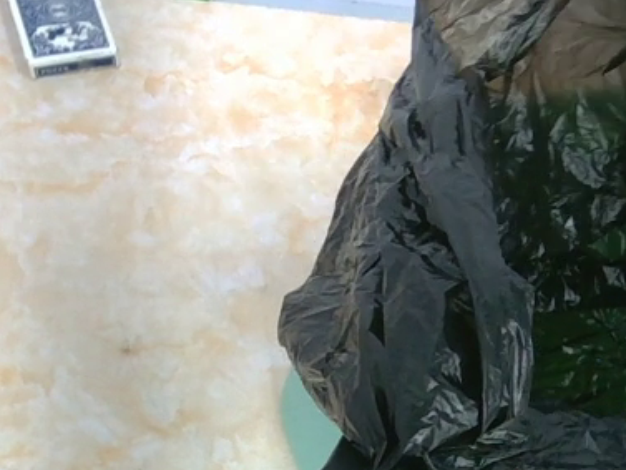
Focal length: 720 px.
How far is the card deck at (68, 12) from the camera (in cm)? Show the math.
Actual size: about 6.5 cm
Edge pixels: (15, 28), (100, 4)
Apparent size = sqrt((100 - 15)^2 + (28 - 4)^2) = 88 px
Depth = focal length * actual size / apparent size = 720 * 6.5 / 88 = 53.2 cm
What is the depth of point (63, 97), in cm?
53.9
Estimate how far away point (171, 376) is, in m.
0.493
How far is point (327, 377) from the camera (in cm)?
13.3
